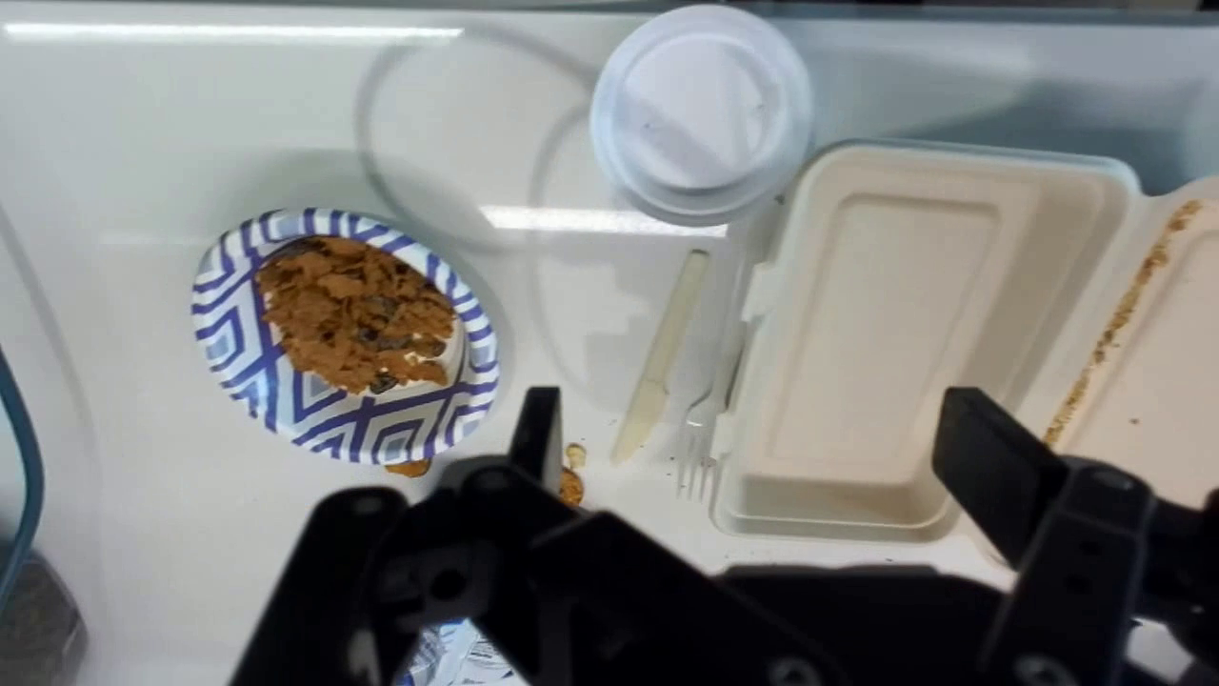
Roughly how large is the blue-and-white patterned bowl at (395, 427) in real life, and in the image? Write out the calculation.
Physical span ≈ 15.0 cm
Edge pixels: (200, 264), (488, 408)
Span in the image = sqrt((488 - 200)^2 + (408 - 264)^2) = 322 px
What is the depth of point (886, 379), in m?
0.37
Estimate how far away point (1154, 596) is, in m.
0.11
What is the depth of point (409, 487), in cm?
44.2
